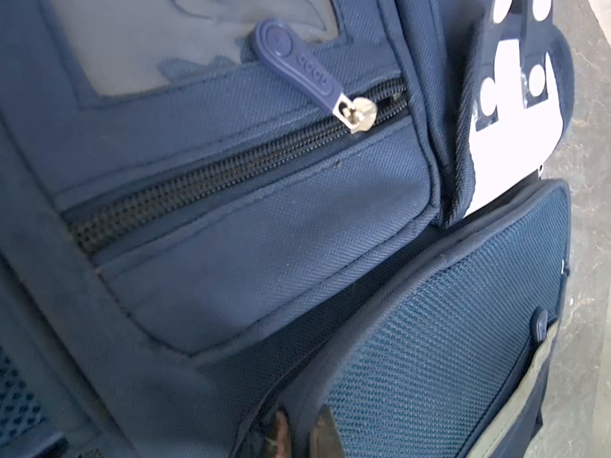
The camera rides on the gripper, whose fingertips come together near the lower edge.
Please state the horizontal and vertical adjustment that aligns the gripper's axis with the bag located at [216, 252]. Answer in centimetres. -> Move 2.4 centimetres left and 4.2 centimetres up.
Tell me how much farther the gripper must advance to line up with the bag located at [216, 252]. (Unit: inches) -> Estimated 1.0 inches.
